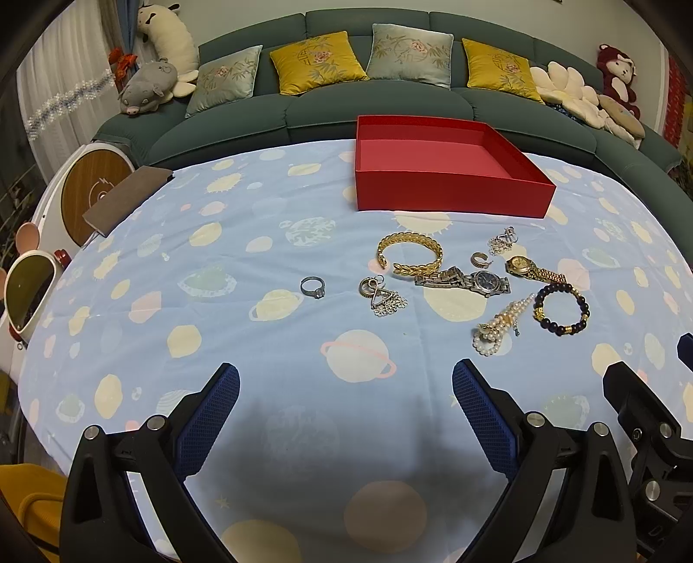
Looking through the camera, the spot at (274, 82) is about 104cm away.
From the camera's viewpoint, the farther of the spot at (285, 385) and the spot at (312, 311) is the spot at (312, 311).
The extra depth of the spot at (438, 296) over the spot at (332, 458) is 7cm.
The direct distance between the spot at (312, 311) and the spot at (285, 385) works out to 6cm.
Of the spot at (250, 122) and the spot at (354, 347), nearest the camera position is the spot at (354, 347).
The spot at (438, 296) lies at a distance from the spot at (274, 82) of about 144cm.
Measured in 3D, the distance from the spot at (332, 458) to the spot at (354, 347) is 8cm.
